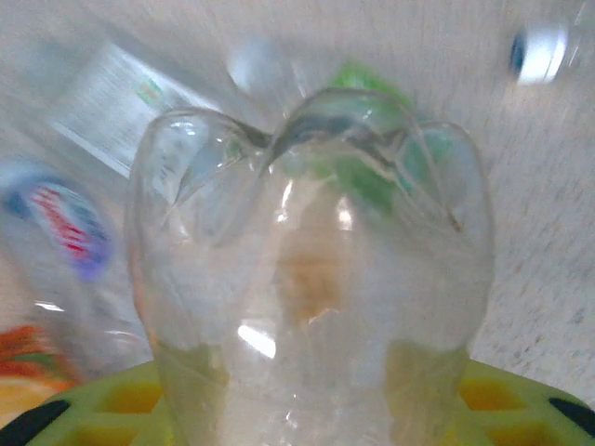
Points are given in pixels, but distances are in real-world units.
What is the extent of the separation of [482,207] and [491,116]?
67 mm

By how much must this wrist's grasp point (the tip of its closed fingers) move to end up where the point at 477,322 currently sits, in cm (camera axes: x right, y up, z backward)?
(10.6, -2.3, -12.4)

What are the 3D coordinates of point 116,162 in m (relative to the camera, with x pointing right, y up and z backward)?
(-0.099, 0.035, -0.197)

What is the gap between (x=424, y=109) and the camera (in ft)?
0.825

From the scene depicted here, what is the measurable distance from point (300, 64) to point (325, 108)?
1.83 inches

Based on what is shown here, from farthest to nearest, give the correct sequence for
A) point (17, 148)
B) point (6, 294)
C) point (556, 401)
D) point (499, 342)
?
point (17, 148), point (6, 294), point (499, 342), point (556, 401)

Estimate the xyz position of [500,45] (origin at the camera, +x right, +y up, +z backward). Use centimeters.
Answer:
(14.6, 13.2, -26.1)

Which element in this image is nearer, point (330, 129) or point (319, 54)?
point (330, 129)

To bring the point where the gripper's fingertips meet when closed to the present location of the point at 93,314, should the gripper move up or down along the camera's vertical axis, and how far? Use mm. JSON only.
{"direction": "down", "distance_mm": 21}

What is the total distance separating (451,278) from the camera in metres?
0.221

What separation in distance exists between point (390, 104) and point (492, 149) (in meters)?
0.075

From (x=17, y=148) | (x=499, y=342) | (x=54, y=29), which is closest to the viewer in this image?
(x=499, y=342)

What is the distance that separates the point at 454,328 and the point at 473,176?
3.91 inches

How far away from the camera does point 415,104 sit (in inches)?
9.94

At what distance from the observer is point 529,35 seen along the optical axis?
0.745 ft

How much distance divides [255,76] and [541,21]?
0.715 feet

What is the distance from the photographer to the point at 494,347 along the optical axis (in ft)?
0.702

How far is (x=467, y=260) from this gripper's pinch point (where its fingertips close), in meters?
0.169

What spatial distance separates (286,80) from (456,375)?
0.236 metres

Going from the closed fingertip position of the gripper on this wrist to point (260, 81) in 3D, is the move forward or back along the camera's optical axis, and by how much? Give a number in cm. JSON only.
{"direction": "forward", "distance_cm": 12.0}

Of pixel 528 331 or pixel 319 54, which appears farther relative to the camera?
pixel 319 54

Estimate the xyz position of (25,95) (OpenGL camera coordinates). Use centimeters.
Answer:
(-20.5, 9.9, -27.0)

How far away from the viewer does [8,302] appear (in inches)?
9.22

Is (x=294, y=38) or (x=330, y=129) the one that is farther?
(x=294, y=38)

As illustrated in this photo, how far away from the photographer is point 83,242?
0.189 m

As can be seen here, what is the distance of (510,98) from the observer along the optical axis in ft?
0.821

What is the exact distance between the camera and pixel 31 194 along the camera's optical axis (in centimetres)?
19.7
